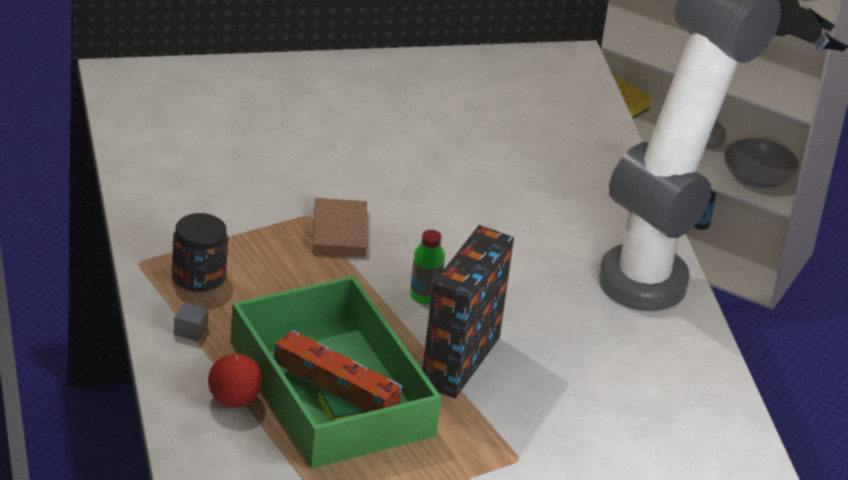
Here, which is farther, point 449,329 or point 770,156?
point 770,156

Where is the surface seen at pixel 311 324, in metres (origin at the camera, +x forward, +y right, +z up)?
(3.913, -0.172, -0.129)

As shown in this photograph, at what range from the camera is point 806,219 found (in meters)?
5.25

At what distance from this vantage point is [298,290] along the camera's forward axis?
3860 mm

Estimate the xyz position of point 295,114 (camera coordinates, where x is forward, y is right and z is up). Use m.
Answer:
(4.360, -0.218, 0.213)

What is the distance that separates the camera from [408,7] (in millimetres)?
4505

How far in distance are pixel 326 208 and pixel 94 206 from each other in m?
0.67

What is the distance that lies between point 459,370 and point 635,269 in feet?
1.28

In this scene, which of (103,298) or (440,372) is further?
(103,298)

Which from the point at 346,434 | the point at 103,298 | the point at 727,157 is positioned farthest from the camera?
the point at 727,157

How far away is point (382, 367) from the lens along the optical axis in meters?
3.85

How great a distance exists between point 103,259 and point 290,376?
0.99 meters

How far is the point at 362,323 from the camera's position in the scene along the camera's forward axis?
12.767 ft

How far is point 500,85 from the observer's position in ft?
14.72

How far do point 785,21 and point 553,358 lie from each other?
2.113 feet

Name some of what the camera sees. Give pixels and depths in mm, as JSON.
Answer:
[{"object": "box", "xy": [336, 373], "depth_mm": 3733}]

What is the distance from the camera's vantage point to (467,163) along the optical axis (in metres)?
4.29

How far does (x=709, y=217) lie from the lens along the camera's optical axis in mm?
5443
